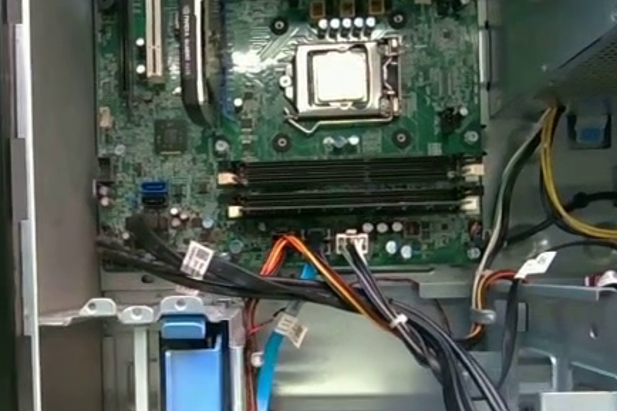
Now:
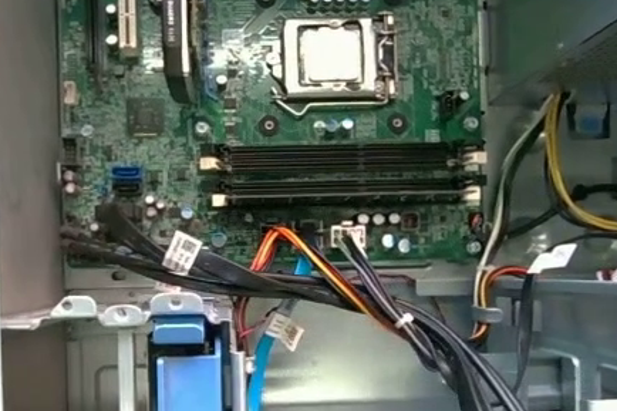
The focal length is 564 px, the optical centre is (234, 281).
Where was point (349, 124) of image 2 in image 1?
[355, 140]
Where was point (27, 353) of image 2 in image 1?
[65, 346]
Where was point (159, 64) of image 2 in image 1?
[180, 92]
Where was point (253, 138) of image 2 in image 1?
[268, 154]
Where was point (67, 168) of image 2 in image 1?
[102, 184]
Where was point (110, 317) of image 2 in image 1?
[127, 316]
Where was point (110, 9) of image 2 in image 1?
[139, 42]
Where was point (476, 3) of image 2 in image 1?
[477, 23]
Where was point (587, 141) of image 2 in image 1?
[588, 151]
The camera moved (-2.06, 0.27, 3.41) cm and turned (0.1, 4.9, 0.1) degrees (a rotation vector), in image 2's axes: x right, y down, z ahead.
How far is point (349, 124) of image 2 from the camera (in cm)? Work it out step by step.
In image 1: (355, 140)
Lens distortion: small
Corrected for the turn = (355, 140) rotated by (-0.1, -4.9, -0.1) degrees = (305, 143)
Parallax in x = 305 - 349 = -44 px
Pixels from centre = 305 - 234 = 71 px
Depth = (focal length * move right - pixels from centre * move ahead) / parallax = (564 * (-2.06) - 71 * 3.41) / (-44) = (-1161.84 - 242.11) / (-44) = -1403.95 / (-44) = 31.9 cm
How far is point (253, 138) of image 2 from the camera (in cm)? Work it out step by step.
In image 1: (268, 154)
Lens distortion: small
Corrected for the turn = (268, 154) rotated by (-0.1, -4.9, -0.1) degrees = (219, 155)
Parallax in x = 219 - 253 = -34 px
Pixels from centre = 219 - 234 = -15 px
Depth = (focal length * move right - pixels from centre * move ahead) / parallax = (564 * (-2.06) - (-15) * 3.41) / (-34) = (-1161.84 - (-51.15)) / (-34) = -1110.69 / (-34) = 32.7 cm
